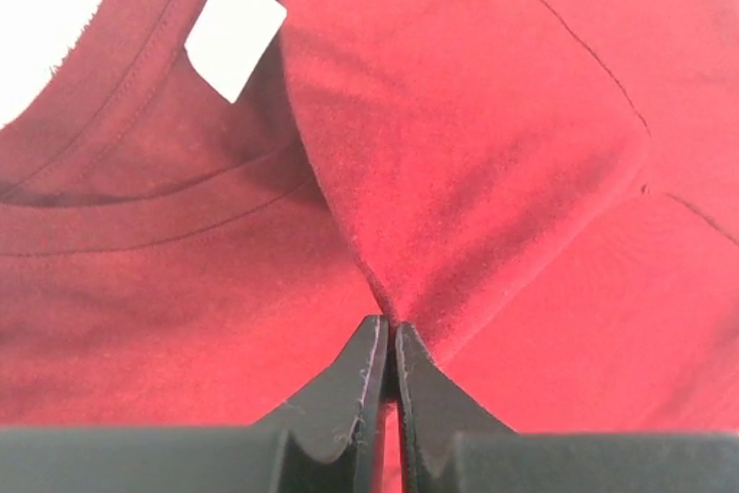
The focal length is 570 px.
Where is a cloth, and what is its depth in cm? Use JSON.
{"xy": [531, 132], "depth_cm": 24.8}
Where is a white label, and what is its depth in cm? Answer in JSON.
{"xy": [241, 18], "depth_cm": 18.2}
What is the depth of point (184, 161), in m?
0.200
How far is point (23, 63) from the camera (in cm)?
16.6
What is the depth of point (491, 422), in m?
0.082
